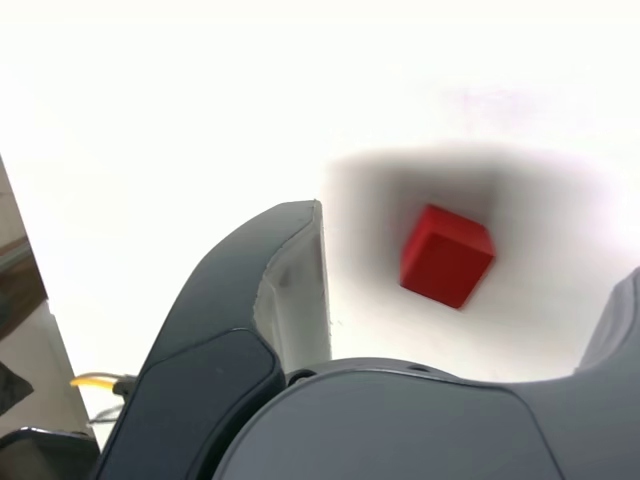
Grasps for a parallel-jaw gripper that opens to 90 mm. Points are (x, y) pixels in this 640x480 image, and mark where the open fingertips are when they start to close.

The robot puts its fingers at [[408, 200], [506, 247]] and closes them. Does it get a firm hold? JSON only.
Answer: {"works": true}

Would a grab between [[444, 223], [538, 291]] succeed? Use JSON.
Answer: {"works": false, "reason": "finger_hits_object"}

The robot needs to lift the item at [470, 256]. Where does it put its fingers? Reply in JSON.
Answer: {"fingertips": [[386, 225], [501, 266]]}

